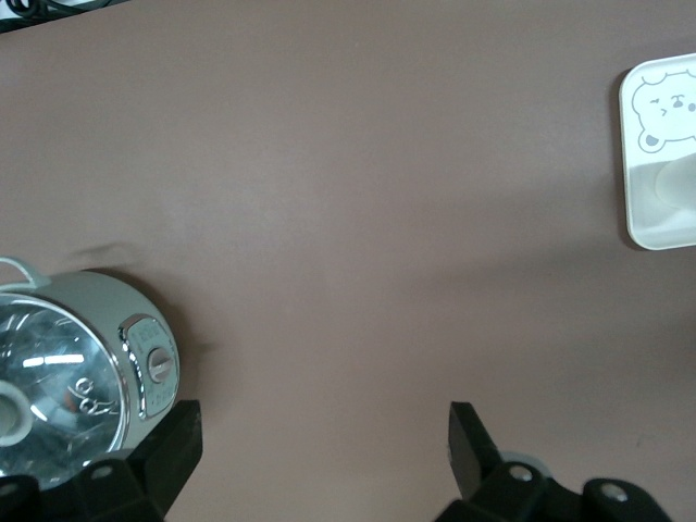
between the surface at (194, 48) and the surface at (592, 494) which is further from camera the surface at (194, 48)
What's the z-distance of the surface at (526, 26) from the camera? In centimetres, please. 49.7 centimeters
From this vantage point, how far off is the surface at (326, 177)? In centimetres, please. 53.5 centimeters
